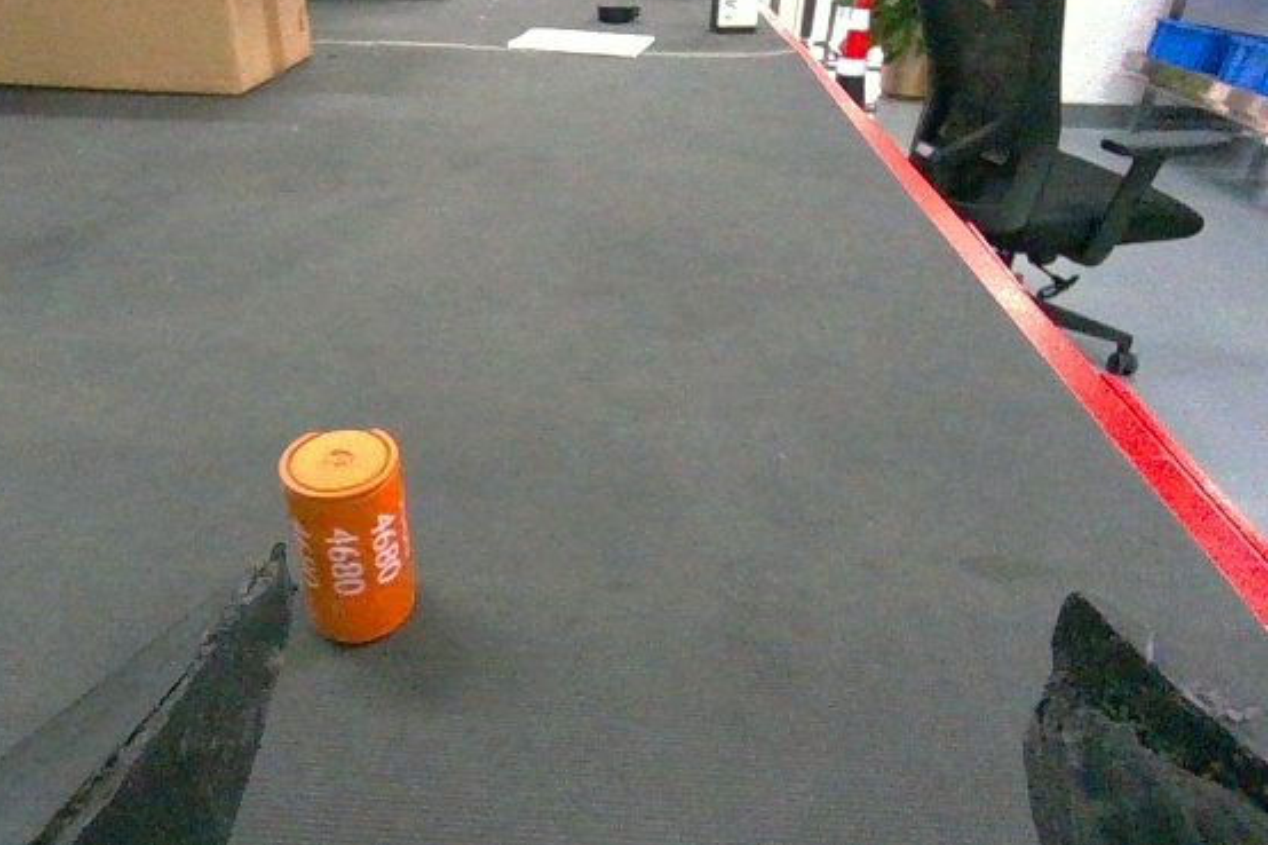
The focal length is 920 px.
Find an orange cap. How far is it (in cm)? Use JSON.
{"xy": [349, 534], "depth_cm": 34.9}
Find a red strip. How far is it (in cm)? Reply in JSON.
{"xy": [1088, 390], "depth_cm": 58.0}
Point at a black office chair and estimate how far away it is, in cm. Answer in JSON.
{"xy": [1015, 69], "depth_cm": 179.5}
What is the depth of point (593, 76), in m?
1.281
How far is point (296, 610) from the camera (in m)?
0.392
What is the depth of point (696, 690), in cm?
36.7
